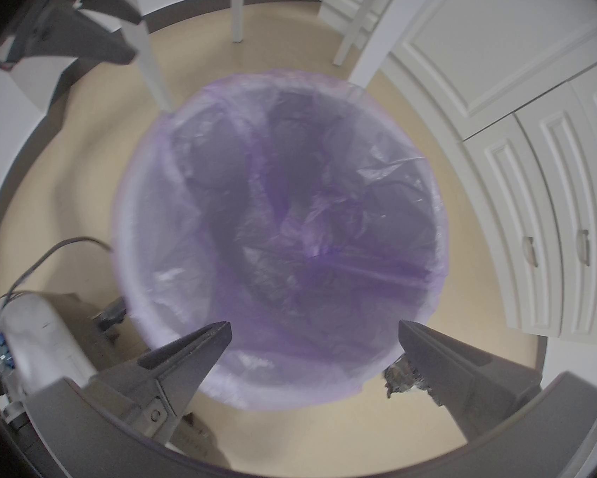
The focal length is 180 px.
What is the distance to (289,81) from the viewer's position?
0.110 metres

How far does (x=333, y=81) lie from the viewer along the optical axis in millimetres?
112

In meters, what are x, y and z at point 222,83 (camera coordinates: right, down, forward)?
(-0.054, -0.105, 0.096)

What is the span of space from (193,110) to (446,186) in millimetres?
625

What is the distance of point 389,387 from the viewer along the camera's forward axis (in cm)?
28.0

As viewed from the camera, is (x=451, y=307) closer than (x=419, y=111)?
Yes

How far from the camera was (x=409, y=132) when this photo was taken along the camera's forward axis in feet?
1.431

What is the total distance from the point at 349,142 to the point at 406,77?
58.2 centimetres

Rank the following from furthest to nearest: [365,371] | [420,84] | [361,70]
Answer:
[420,84], [361,70], [365,371]

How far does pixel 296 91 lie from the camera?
0.376 feet

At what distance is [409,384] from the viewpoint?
24.1 cm

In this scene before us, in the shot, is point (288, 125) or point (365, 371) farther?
point (288, 125)

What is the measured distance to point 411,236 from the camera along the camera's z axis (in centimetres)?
14.2

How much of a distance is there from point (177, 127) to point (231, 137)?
0.044 m

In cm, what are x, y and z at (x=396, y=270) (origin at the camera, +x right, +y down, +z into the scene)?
(8.2, 2.7, 14.1)

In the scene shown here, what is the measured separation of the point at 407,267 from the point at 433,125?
60.0 cm

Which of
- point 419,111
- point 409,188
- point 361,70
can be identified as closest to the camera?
point 409,188

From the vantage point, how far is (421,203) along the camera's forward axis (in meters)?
0.137

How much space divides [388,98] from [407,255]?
57.7 cm

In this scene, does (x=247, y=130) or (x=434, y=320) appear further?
(x=434, y=320)

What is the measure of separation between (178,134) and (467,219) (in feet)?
2.327

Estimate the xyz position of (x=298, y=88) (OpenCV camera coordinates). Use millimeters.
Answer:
(-2, -113, 113)

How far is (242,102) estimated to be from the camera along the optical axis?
110 mm
